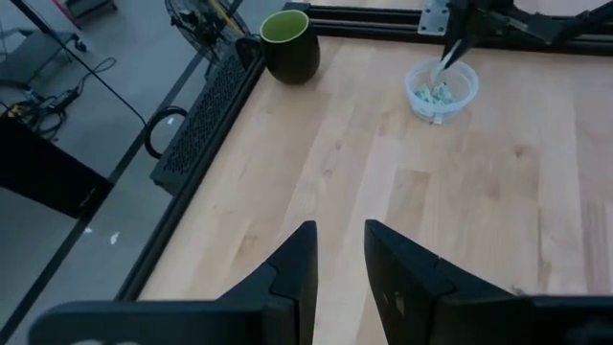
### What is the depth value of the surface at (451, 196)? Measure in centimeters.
The depth is 42.6cm.

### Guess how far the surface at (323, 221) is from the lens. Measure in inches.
Approximately 17.3in.

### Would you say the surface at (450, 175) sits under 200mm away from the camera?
no

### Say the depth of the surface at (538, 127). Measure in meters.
Looks like 0.458m.

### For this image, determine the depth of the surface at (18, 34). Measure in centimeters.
Roughly 240.9cm.

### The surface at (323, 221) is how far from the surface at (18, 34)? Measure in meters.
It's about 3.244m.

